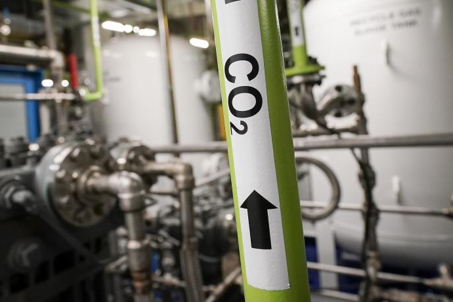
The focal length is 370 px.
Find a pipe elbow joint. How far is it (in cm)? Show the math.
Pixel: (129, 191)
Edge pixels: (119, 172), (138, 211)
Apparent span = sqrt((138 - 119)**2 + (211 - 172)**2) = 43 px
Physical span ~ 12.1 cm
Distance from the camera = focal length * physical span / apparent span = 370 * 12.1 / 43 = 104.1 cm
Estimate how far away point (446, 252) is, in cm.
200.8
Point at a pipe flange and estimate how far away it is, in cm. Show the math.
Pixel: (71, 183)
Edge pixels: (57, 146), (91, 226)
Apparent span = sqrt((91 - 57)**2 + (226 - 146)**2) = 87 px
Physical span ~ 26.2 cm
Distance from the camera = focal length * physical span / apparent span = 370 * 26.2 / 87 = 111.4 cm
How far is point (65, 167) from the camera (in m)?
1.095
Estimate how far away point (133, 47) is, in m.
3.393
